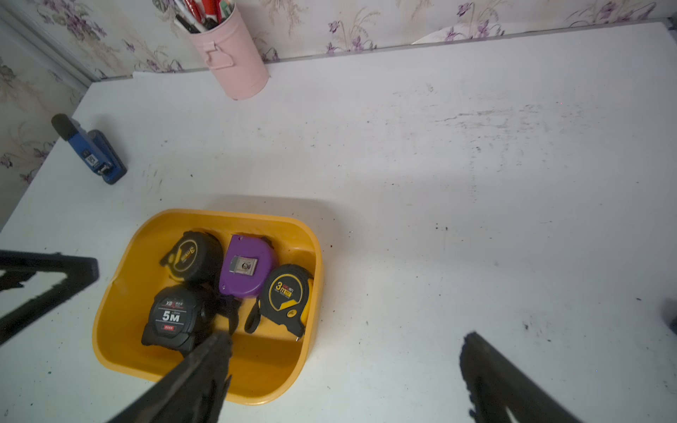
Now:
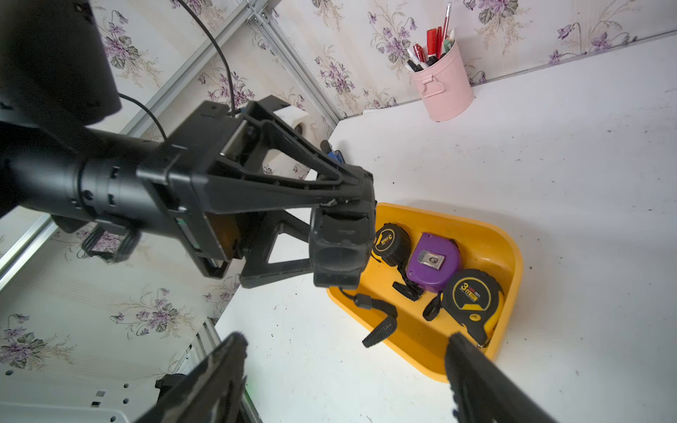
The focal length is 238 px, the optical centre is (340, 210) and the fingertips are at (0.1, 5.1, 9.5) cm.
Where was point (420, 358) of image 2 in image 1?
[248, 377]
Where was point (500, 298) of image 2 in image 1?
[310, 285]
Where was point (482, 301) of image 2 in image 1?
[296, 295]
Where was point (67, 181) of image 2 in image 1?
out of view
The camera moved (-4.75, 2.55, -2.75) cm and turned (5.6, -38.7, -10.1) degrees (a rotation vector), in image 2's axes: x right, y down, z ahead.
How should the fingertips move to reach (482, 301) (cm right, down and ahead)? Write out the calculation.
In image 1: (296, 295)
Lens distortion: small
With the camera's turn undone = (296, 295) rotated by (-5.6, 38.7, 10.1) degrees = (449, 338)
Shift in y = 338 - 301 = 37 px
Pixels from centre = 338 - 210 = 128 px
Depth = (focal length × move down - pixels from centre × move ahead) / shift = (238 × 2.55 - 128 × (-2.75)) / 37 = (606.9 - (-352)) / 37 = 958.9 / 37 = 25.9 cm
Right of the camera ≈ 15.5 cm
Down from the camera ≈ 9.3 cm
Offset = (right, down, depth) - fingertips = (15.5, 9.3, 25.9) - (0.1, 5.1, 9.5) = (15.4, 4.2, 16.4) cm
Between the fingers? no
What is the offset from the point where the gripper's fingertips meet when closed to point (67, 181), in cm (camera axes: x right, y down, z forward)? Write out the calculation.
In image 1: out of view, so can't triangulate
Depth ≈ 13.4 cm
Right of the camera ≈ -15.5 cm
Down from the camera ≈ -1.5 cm
Offset = (right, down, depth) - fingertips = (-15.5, -1.5, 13.4) - (0.1, 5.1, 9.5) = (-15.6, -6.6, 3.9) cm
Between the fingers? no
